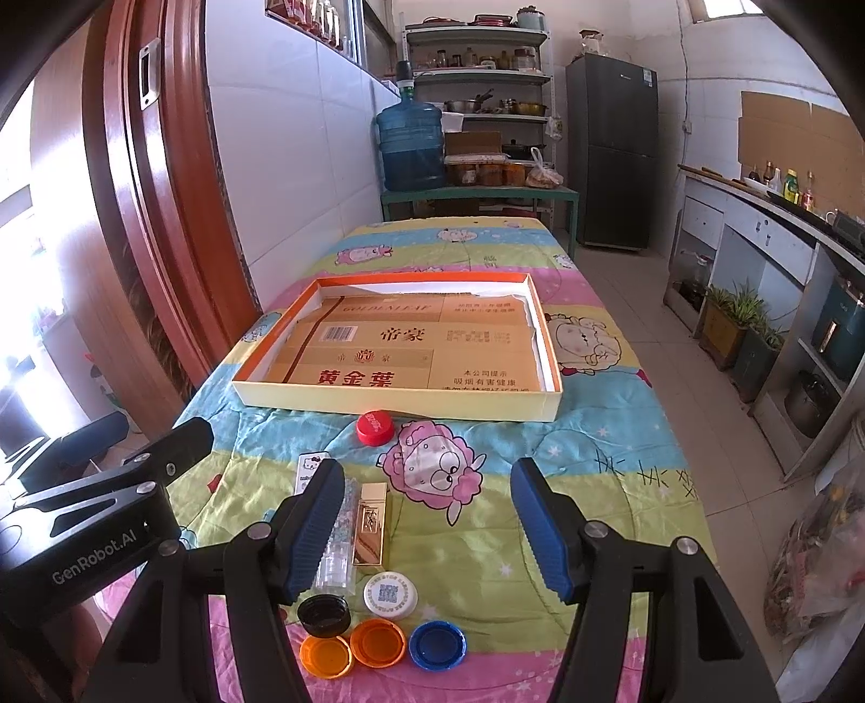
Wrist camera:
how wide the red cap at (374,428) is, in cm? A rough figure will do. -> 3 centimeters
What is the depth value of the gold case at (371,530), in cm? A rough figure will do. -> 19 centimeters
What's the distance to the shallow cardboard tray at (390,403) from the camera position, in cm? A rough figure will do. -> 27 centimeters
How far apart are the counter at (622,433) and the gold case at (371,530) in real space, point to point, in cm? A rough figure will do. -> 21 centimeters
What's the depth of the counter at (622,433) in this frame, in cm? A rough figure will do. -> 24 centimeters
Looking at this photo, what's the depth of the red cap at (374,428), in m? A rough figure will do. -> 0.26 meters
